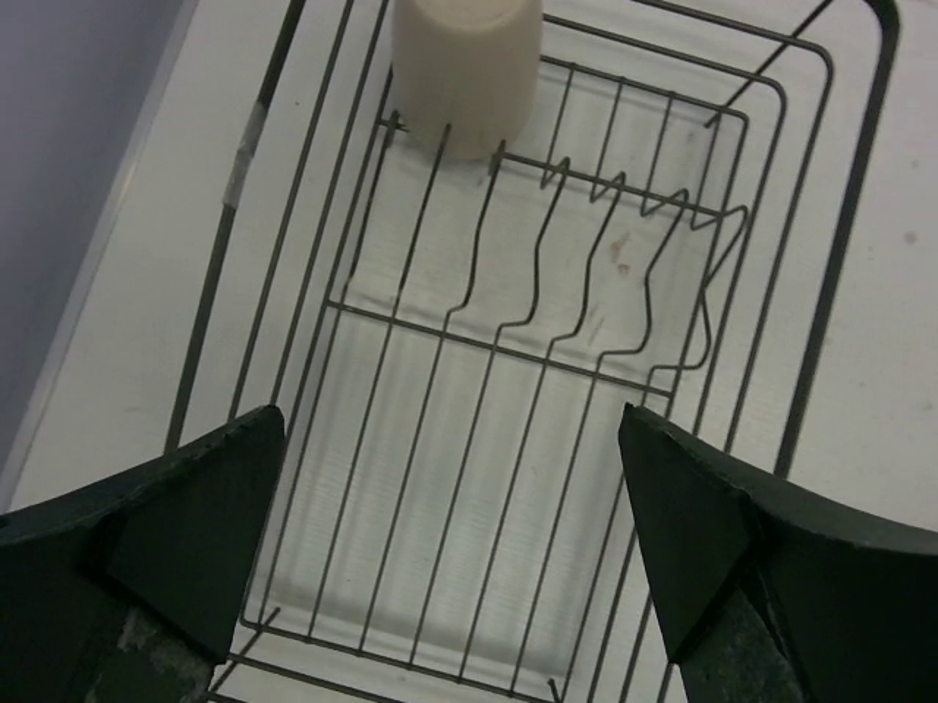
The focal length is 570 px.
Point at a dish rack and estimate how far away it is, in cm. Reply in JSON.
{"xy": [450, 325], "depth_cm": 35.0}
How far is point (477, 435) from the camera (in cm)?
34.9
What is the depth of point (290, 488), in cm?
34.8
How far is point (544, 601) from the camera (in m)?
0.35
